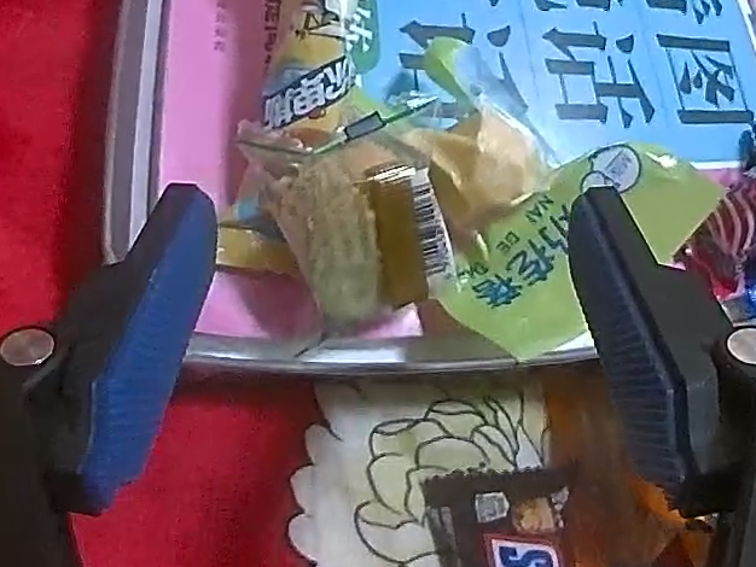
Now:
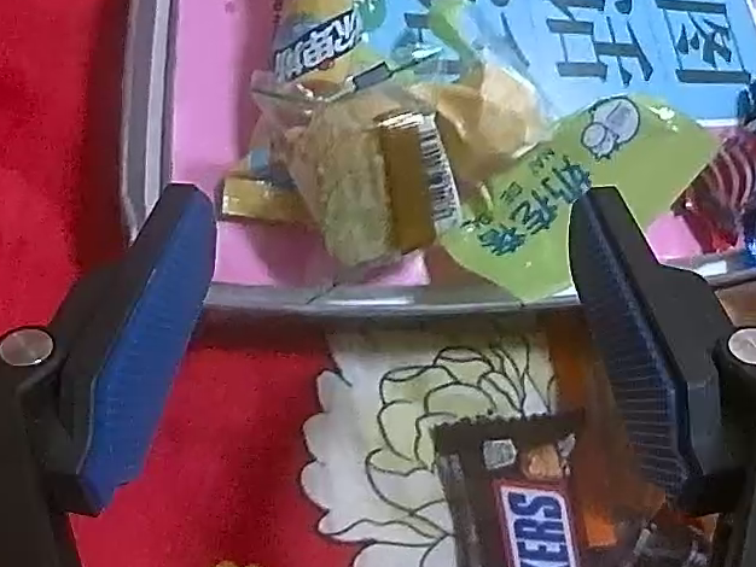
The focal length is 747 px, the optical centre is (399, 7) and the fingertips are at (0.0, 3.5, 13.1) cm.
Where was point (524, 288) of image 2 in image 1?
[519, 345]
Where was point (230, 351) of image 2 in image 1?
[214, 405]
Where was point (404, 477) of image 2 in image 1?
[394, 529]
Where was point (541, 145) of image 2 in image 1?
[539, 194]
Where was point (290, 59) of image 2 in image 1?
[279, 106]
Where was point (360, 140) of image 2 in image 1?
[350, 195]
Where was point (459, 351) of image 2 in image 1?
[451, 404]
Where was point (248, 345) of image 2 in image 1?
[233, 399]
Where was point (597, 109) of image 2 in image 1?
[597, 157]
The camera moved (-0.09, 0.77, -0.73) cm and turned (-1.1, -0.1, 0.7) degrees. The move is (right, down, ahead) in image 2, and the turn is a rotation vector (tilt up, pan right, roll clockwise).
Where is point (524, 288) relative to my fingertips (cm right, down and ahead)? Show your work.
Same point in image 1: (519, 345)
Lens distortion: too large to triangulate
Depth ~ 16.9 cm
Right of the camera ~ 3.0 cm
Down from the camera ~ 6.8 cm
From the fingertips = (right, down, depth) - fingertips = (3.0, 6.8, 16.9) - (0.0, 3.5, 13.1) = (3.0, 3.3, 3.8) cm
Is that point where the fingertips would close? no
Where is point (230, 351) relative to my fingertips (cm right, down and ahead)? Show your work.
Same point in image 1: (214, 405)
Lens distortion: too large to triangulate
Depth ~ 16.4 cm
Right of the camera ~ -4.1 cm
Down from the camera ~ 8.3 cm
From the fingertips = (right, down, depth) - fingertips = (-4.1, 8.3, 16.4) - (0.0, 3.5, 13.1) = (-4.1, 4.8, 3.3) cm
Is that point where the fingertips would close? no
